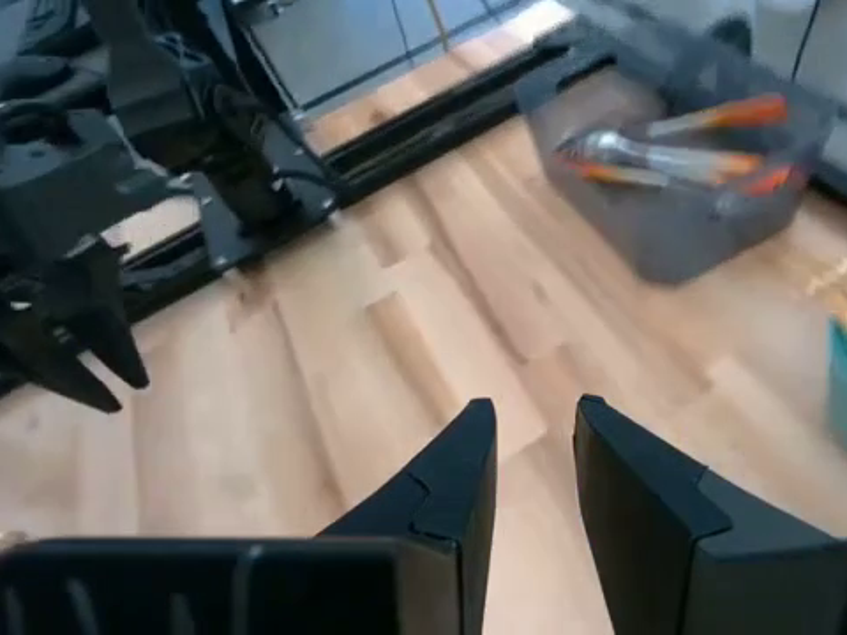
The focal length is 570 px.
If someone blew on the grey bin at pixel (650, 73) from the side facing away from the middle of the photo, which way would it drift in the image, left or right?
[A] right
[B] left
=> [B] left
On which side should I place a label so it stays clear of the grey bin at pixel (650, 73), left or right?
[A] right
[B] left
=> [B] left
